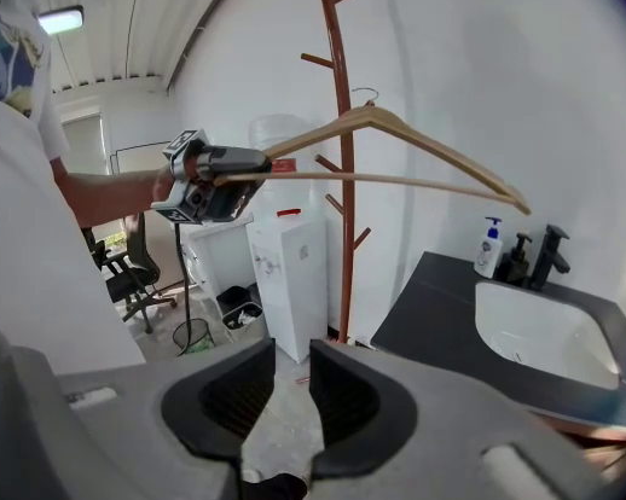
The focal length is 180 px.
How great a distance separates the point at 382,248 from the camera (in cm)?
75.6

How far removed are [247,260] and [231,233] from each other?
266 mm

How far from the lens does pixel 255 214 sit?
129.2 centimetres

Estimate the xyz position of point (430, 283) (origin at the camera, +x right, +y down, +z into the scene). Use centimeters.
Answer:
(32.4, 9.1, 45.8)

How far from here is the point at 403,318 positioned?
1.177ft

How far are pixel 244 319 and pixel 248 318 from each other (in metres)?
0.03

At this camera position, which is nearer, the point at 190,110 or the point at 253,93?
the point at 253,93

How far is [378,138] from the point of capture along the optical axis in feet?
1.96

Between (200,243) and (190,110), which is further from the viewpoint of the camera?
(190,110)

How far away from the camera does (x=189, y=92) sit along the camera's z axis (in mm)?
1423

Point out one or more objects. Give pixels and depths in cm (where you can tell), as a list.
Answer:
- coat rack (347, 225): 49.1 cm
- hanger (400, 132)

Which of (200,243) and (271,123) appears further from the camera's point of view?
(200,243)

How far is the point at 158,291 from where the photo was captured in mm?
1576

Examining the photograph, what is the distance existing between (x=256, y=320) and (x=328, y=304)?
467 millimetres

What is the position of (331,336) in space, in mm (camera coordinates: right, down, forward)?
(131, 572, 1149)

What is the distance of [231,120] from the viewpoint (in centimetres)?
110.4

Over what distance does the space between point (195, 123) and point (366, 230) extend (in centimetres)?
222.1

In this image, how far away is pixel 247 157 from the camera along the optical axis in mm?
218
